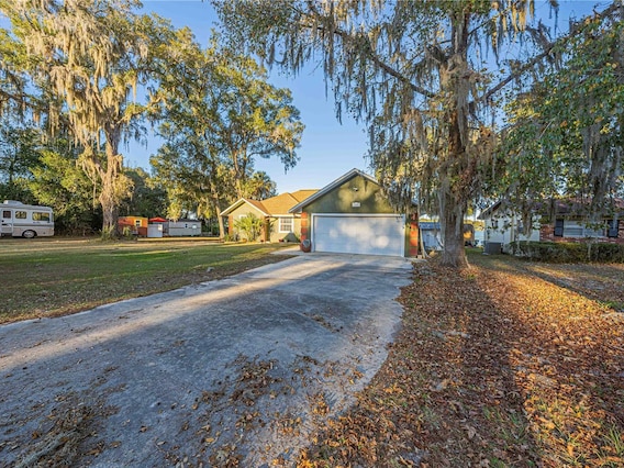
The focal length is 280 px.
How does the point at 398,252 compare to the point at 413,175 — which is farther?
the point at 398,252

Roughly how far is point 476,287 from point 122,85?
20173 millimetres

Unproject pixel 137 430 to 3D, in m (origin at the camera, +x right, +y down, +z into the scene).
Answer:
(-1.30, 1.46, 2.05)

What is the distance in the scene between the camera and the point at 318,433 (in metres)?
2.09

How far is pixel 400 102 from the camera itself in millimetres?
7408

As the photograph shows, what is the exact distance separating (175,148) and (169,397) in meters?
23.4

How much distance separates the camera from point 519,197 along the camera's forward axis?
18.4 ft

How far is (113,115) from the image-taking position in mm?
18024

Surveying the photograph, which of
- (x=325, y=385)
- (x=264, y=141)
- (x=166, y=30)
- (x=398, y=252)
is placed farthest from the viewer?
(x=264, y=141)

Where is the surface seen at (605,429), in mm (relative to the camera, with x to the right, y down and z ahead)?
(2215, 1472, 2161)

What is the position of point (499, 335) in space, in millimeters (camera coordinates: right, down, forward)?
(2630, 1431, 3993)

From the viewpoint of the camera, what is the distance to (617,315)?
14.7 ft

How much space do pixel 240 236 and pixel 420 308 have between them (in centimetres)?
1806

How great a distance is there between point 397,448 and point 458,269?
8.29 meters

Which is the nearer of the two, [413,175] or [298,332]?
[298,332]

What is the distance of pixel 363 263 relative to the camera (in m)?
11.0

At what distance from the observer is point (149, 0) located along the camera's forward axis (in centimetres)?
1201

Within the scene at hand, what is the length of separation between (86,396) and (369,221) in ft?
40.2

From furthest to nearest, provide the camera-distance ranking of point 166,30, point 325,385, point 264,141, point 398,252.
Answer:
point 264,141 > point 166,30 > point 398,252 > point 325,385

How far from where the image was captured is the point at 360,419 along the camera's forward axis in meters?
2.25

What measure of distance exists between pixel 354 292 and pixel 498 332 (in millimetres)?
2815

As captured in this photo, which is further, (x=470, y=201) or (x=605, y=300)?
(x=470, y=201)

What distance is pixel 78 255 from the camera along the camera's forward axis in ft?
38.2
